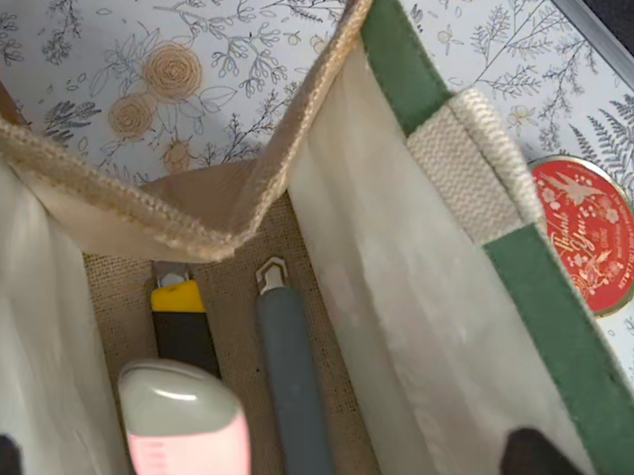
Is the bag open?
Yes, the bag is open.
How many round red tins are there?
Just one.
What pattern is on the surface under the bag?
It has a pattern of flowers and leafy sprigs.
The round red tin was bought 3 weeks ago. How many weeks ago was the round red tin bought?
The round red tin was bought 3 weeks ago.
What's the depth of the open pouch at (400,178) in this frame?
Approximately 22.1 centimetres.
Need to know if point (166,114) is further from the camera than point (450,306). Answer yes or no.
Yes.
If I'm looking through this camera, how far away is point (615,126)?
Approximately 49.3 centimetres.
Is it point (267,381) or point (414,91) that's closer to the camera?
Point (414,91).
